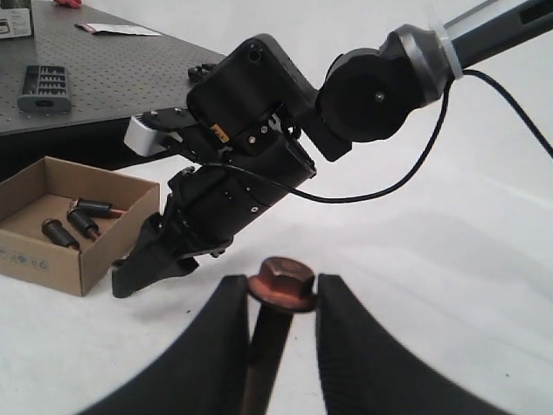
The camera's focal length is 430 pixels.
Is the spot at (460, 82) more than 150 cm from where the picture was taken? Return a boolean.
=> false
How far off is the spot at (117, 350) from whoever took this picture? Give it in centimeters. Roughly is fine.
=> 36
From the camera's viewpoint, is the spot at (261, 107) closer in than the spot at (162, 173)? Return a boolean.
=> true
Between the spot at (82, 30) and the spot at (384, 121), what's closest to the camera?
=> spot at (384, 121)
